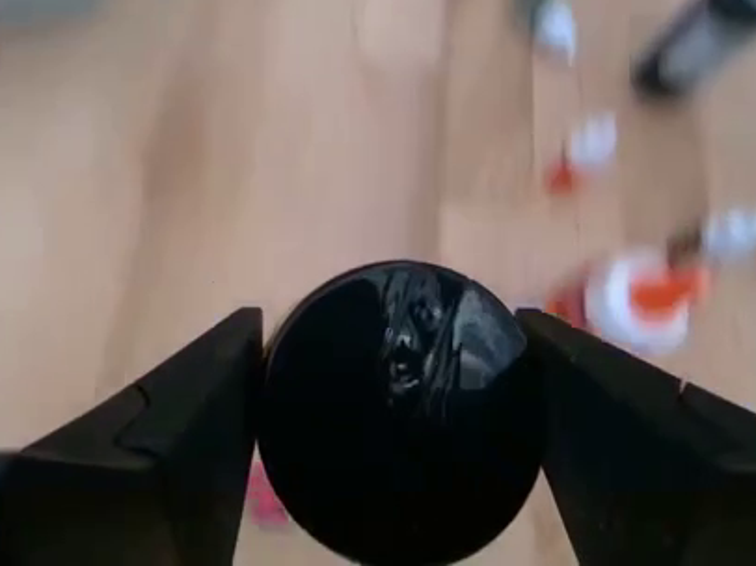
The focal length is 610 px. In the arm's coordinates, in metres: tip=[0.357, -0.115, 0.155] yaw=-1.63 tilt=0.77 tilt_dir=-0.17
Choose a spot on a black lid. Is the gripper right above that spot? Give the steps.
Black lid: pixel (399, 388)
Going straight down, the gripper lands at: (394, 341)
Offset right in the image ≈ -0.002 m
Offset up in the image ≈ -0.011 m
Image right, in the arm's axes = (cos(yaw), sin(yaw)) = (cos(-1.63), sin(-1.63)) = (-0.059, -0.998)
Image up, in the arm's axes = (-sin(yaw), cos(yaw)) = (0.998, -0.059)
Move = offset right × image right + offset up × image up = -0.002 × (-0.059, -0.998) + (-0.011) × (0.998, -0.059) = (-0.011, 0.003) m
Target = tip + move = (0.357, -0.115) + (-0.011, 0.003) = (0.346, -0.112) m
Length of the move = √((-0.011)² + 0.003²) = 0.011 m
Lined up (within 0.02 m)? 0.011 < 0.02, so yes
